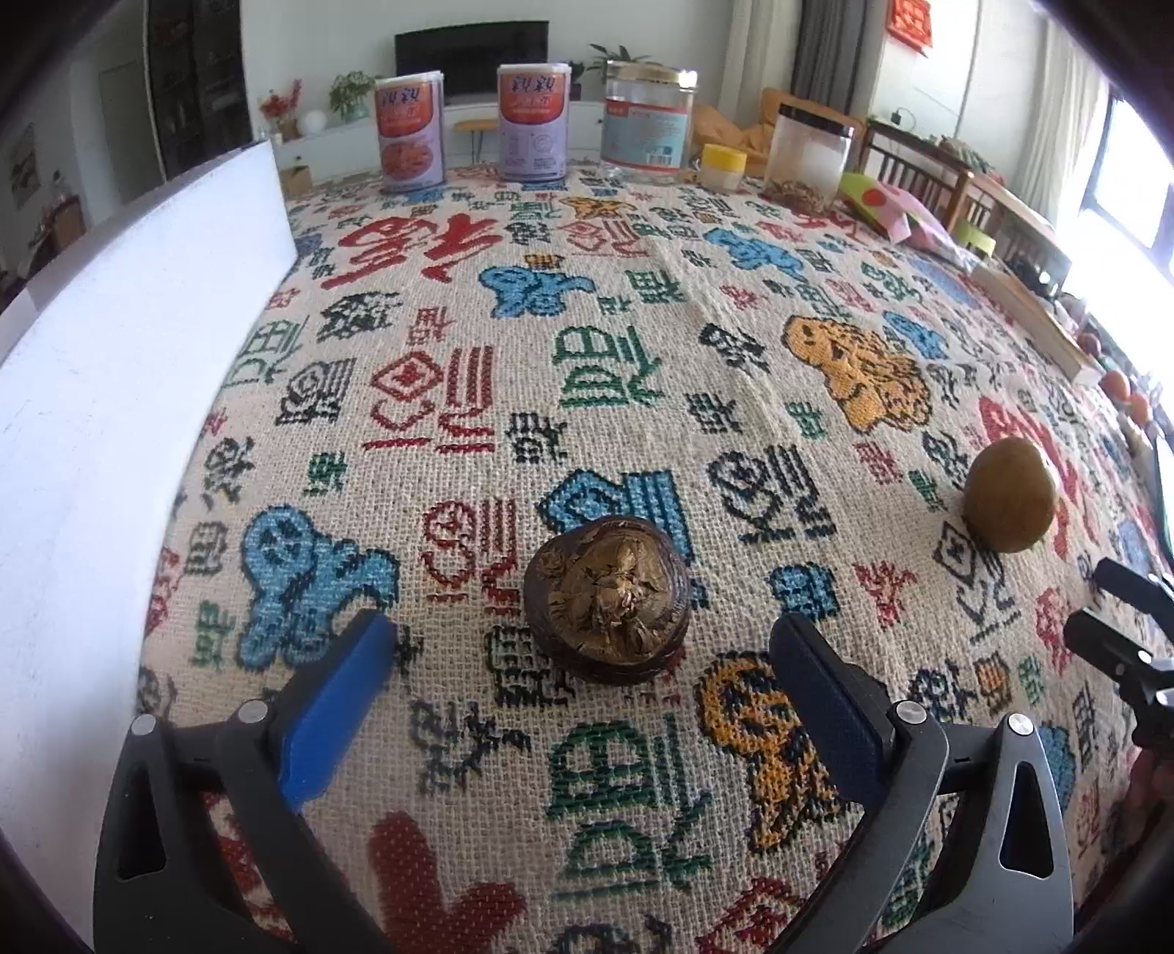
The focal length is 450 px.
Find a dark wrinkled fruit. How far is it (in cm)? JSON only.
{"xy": [607, 599], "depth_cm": 9.5}
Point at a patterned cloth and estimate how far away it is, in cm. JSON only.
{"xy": [661, 309], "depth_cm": 21.5}
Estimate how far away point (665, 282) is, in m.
0.232
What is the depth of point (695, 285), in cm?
23.2
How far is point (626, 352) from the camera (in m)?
0.190
